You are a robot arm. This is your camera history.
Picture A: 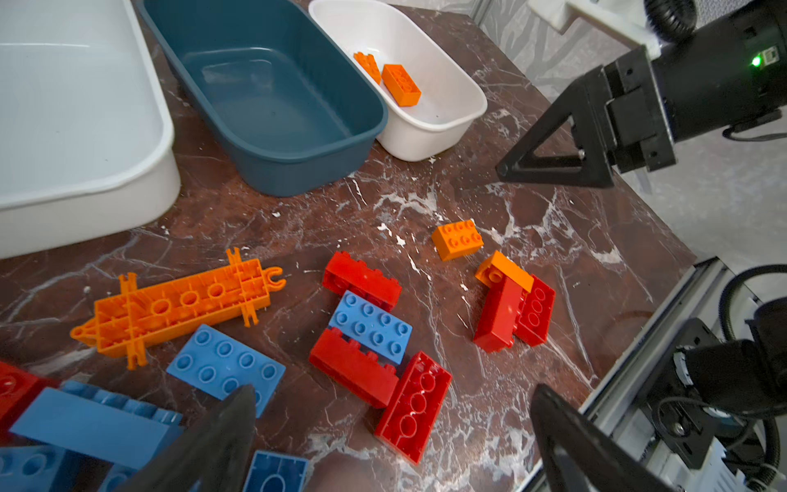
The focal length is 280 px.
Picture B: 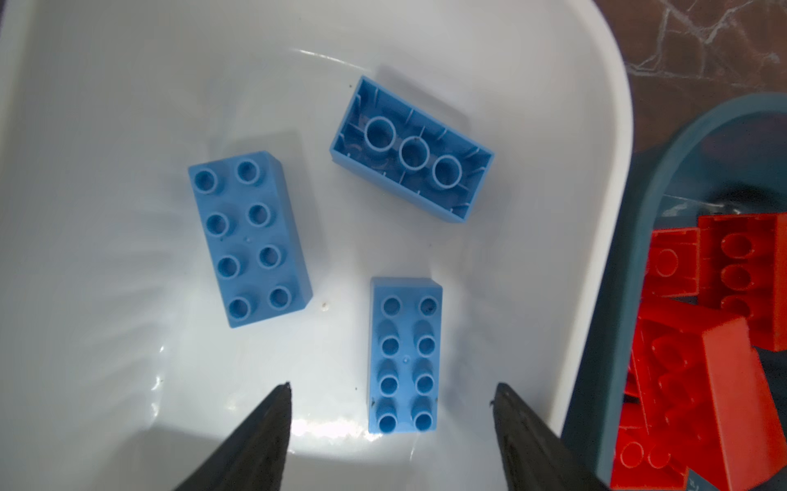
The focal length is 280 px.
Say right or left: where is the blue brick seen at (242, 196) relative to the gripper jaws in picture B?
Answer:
left
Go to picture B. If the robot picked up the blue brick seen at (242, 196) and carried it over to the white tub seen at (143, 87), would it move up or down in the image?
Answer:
up
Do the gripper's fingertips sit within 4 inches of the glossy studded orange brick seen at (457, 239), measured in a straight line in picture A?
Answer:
no
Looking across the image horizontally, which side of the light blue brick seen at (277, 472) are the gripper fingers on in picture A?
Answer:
right
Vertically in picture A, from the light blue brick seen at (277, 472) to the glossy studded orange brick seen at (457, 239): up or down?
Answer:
up
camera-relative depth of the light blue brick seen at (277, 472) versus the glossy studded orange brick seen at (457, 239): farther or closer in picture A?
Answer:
closer
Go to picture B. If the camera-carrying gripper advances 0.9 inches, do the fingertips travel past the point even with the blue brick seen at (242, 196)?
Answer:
no
